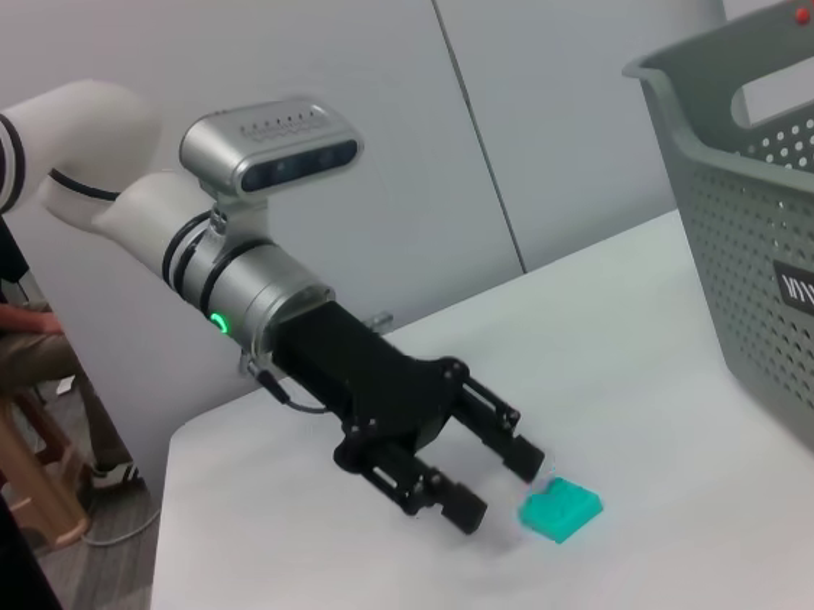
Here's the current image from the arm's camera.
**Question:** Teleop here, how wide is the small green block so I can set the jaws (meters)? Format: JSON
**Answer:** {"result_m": 0.04}

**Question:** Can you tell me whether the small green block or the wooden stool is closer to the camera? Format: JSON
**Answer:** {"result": "small green block"}

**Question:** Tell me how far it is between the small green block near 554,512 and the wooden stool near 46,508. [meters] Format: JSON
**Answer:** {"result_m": 2.38}

